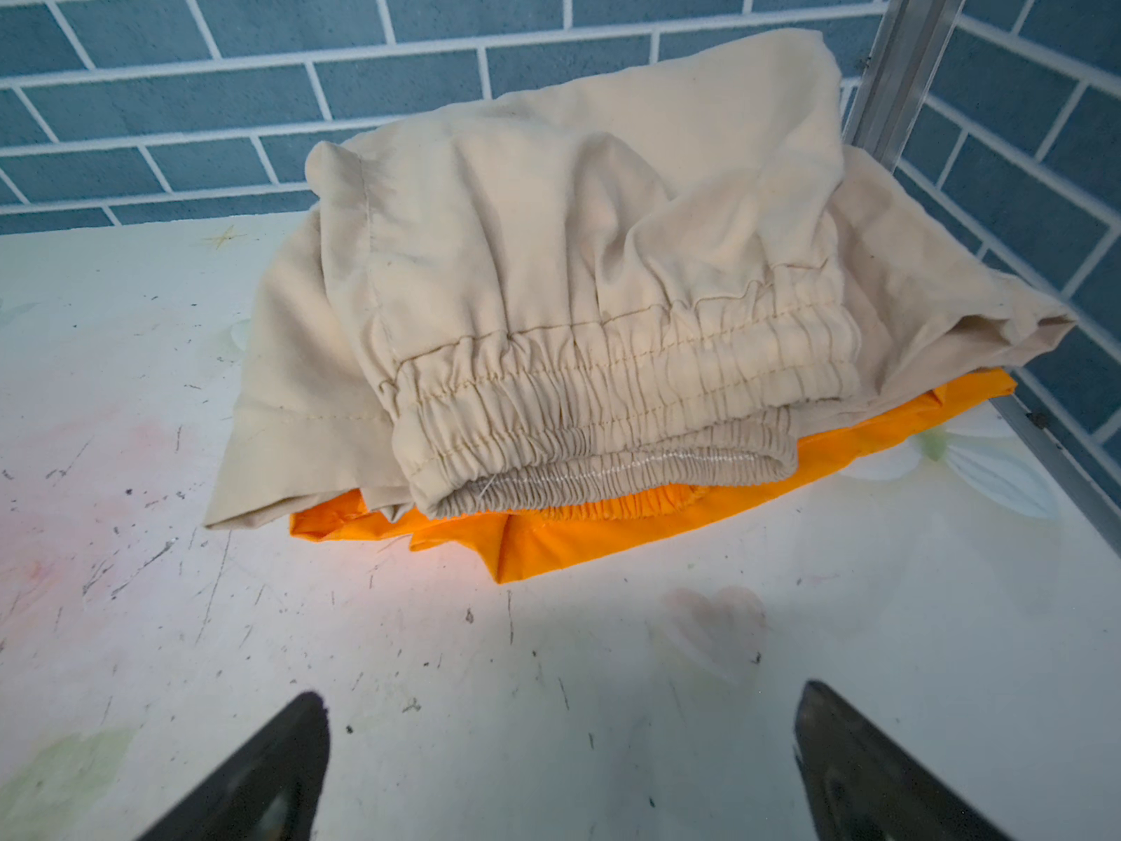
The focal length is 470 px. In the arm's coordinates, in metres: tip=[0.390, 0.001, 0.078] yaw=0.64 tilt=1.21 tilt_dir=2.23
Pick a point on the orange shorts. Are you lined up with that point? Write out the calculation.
Orange shorts: at (598, 538)
Where the gripper would land if it went straight down: (561, 772)
Error right in the image ~ 0.018 m
Error up in the image ~ 0.073 m
Image right, in the arm's axes = (cos(yaw), sin(yaw)) = (cos(0.64), sin(0.64)) = (0.802, 0.597)
Image up, in the arm's axes = (-sin(yaw), cos(yaw)) = (-0.597, 0.802)
Move = error right * image right + error up * image up = 0.018 * (0.802, 0.597) + 0.073 * (-0.597, 0.802) = (-0.029, 0.069) m
Goal = tip + move = (0.390, 0.001) + (-0.029, 0.069) = (0.361, 0.070) m
Length of the move = sqrt((-0.029)**2 + 0.069**2) = 0.075 m
Lined up (within 0.02 m)? 0.075 >= 0.02, so no
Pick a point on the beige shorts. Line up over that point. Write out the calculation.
Beige shorts: at (598, 291)
Where the gripper would land if it went straight down: (561, 772)
Error right in the image ~ 0.020 m
Error up in the image ~ 0.119 m
Image right, in the arm's axes = (cos(yaw), sin(yaw)) = (cos(0.64), sin(0.64)) = (0.802, 0.597)
Image up, in the arm's axes = (-sin(yaw), cos(yaw)) = (-0.597, 0.802)
Move = error right * image right + error up * image up = 0.020 * (0.802, 0.597) + 0.119 * (-0.597, 0.802) = (-0.055, 0.107) m
Goal = tip + move = (0.390, 0.001) + (-0.055, 0.107) = (0.335, 0.108) m
Length of the move = sqrt((-0.055)**2 + 0.107**2) = 0.120 m
Already lined up (within 0.02 m)? 0.120 >= 0.02, so no
